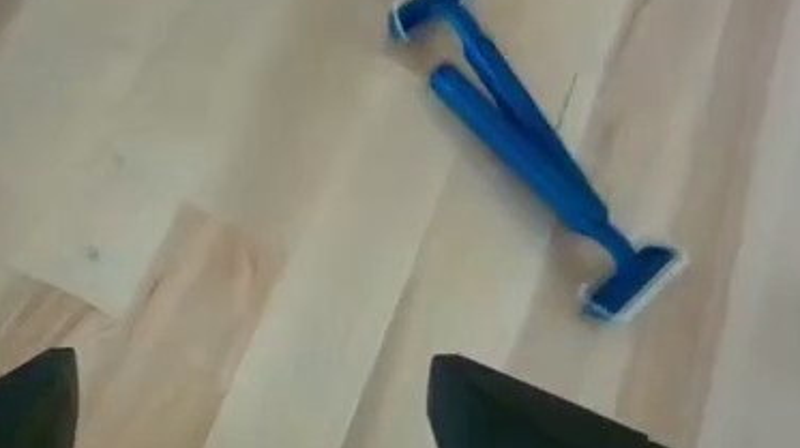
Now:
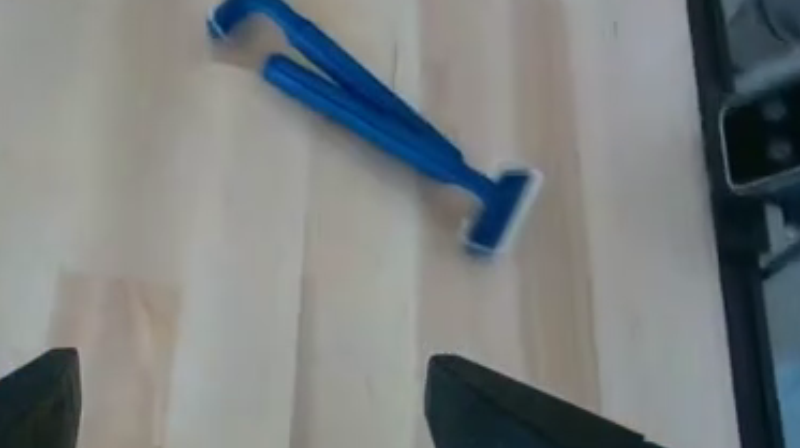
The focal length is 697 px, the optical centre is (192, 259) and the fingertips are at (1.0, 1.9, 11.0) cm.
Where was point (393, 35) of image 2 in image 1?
[572, 77]
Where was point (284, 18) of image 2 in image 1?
[466, 30]
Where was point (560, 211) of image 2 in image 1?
[698, 307]
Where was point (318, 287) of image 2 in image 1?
[420, 292]
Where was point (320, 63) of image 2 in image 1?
[487, 80]
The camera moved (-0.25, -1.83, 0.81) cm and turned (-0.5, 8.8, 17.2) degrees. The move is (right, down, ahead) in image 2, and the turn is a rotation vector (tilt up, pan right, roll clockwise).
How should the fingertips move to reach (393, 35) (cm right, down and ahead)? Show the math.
In image 1: (572, 77)
Lens distortion: small
With the camera's turn undone = (572, 77) rotated by (0.5, -8.8, -17.2) degrees = (380, -1)
Shift in y = -1 - 35 = -36 px
Pixels from centre = -1 - 259 = -260 px
Depth = (focal length × move down - pixels from centre × move ahead) / shift = (697 × (-1.83) - (-260) × 0.81) / (-36) = (-1275.51 - (-210.6)) / (-36) = -1064.91 / (-36) = 29.6 cm
Right of the camera = (x - centre x) × depth / focal length = (393 - 192) × 29.6 / 697 = 8.5 cm
Down from the camera = (y - centre y) × depth / focal length = (35 - 259) × 29.6 / 697 = -9.5 cm
Offset = (right, down, depth) - fingertips = (8.5, -9.5, 29.6) - (1.0, 1.9, 11.0) = (7.5, -11.4, 18.6) cm
If I closed now, would that point be between the fingertips? no
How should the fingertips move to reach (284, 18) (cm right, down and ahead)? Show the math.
In image 1: (466, 30)
Lens distortion: small
With the camera's turn undone = (466, 30) rotated by (0.5, -8.8, -17.2) degrees = (274, -20)
Shift in y = -20 - 18 = -38 px
Pixels from centre = -20 - 259 = -279 px
Depth = (focal length × move down - pixels from centre × move ahead) / shift = (697 × (-1.83) - (-279) × 0.81) / (-38) = (-1275.51 - (-225.99)) / (-38) = -1049.52 / (-38) = 27.6 cm
Right of the camera = (x - centre x) × depth / focal length = (284 - 192) × 27.6 / 697 = 3.6 cm
Down from the camera = (y - centre y) × depth / focal length = (18 - 259) × 27.6 / 697 = -9.5 cm
Offset = (right, down, depth) - fingertips = (3.6, -9.5, 27.6) - (1.0, 1.9, 11.0) = (2.6, -11.4, 16.6) cm
If I closed now, would that point be between the fingertips? no
